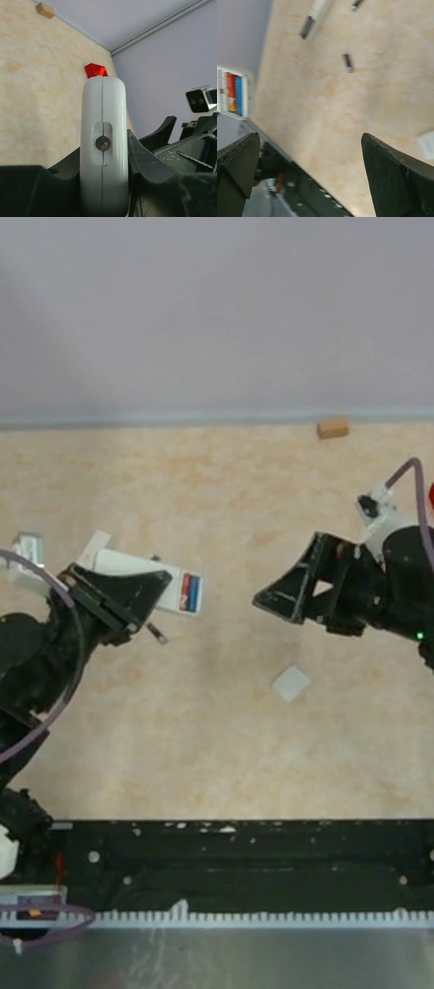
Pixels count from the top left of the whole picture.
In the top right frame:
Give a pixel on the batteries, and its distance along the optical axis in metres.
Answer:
(234, 93), 0.193 metres

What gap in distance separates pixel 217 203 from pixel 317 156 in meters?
0.385

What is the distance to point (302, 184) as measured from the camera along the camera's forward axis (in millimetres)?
485

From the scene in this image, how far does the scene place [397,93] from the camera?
333 millimetres

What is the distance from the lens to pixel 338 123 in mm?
419

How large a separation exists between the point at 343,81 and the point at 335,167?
0.184 meters

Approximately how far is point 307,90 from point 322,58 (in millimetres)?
89

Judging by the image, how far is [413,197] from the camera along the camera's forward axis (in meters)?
0.075

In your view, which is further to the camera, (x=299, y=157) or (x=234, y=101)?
(x=299, y=157)

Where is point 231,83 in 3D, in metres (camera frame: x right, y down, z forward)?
(-0.094, -0.025, 0.189)

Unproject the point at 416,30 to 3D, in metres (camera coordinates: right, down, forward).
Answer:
(0.143, -0.123, 0.317)

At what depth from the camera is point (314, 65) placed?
0.482m

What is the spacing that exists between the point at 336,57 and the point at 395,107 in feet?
0.577

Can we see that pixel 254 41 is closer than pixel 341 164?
No

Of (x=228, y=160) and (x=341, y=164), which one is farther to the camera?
(x=341, y=164)

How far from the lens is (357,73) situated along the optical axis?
1.285 ft

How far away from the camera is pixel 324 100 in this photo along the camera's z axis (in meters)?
0.453

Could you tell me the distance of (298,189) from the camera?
492mm
